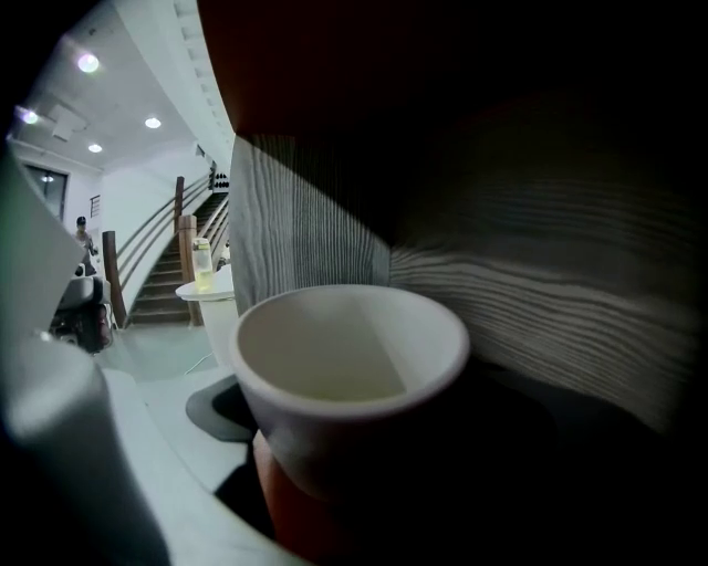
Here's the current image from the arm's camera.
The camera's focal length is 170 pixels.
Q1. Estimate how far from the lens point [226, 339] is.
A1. About 54.0cm from the camera.

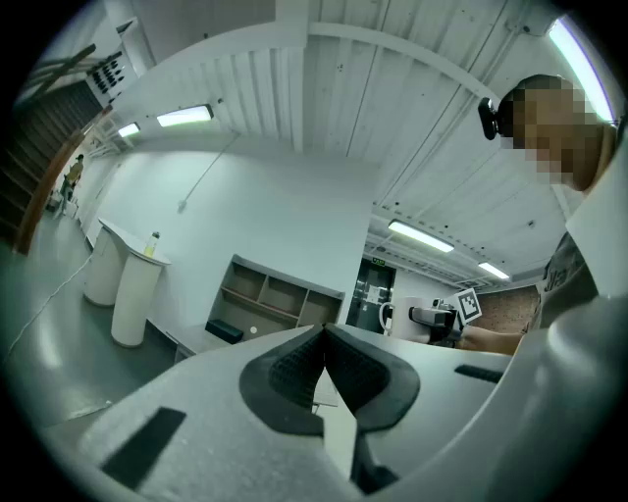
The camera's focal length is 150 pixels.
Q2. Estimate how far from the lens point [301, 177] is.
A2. About 145.3cm from the camera.

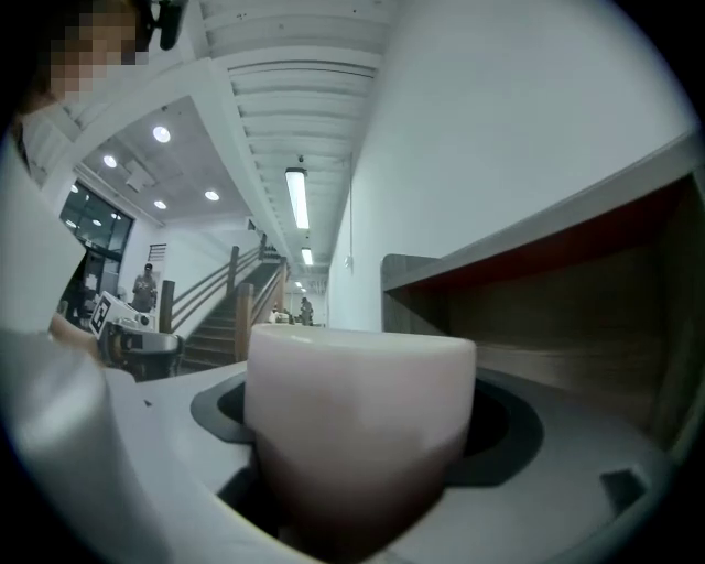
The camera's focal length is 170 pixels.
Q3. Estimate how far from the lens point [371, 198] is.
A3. About 82.4cm from the camera.

